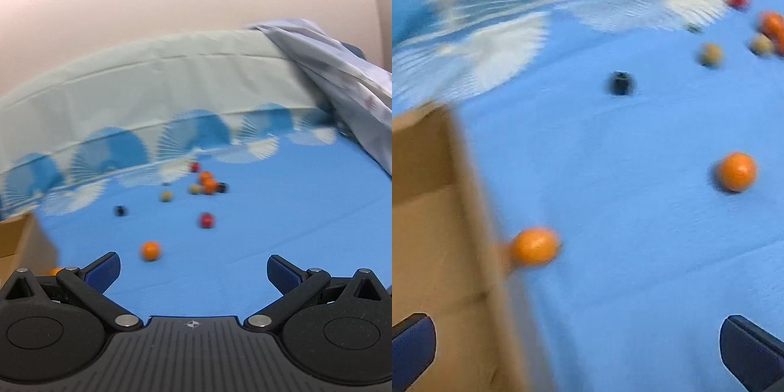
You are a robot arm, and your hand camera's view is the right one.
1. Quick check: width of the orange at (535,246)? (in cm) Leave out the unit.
4.6
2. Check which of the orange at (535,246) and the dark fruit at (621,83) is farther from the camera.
dark fruit
